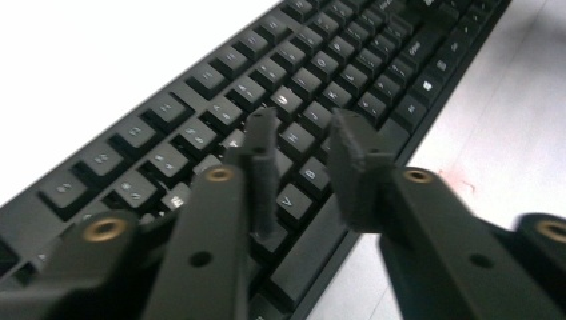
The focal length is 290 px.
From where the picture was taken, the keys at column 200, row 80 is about 15.6cm away.
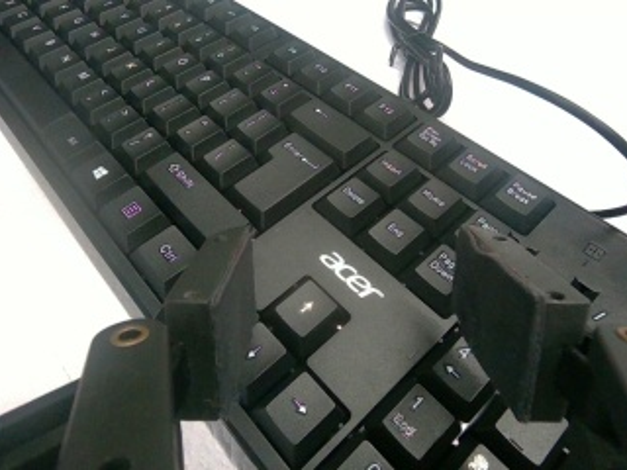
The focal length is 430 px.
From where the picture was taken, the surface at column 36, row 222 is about 16.7cm away.
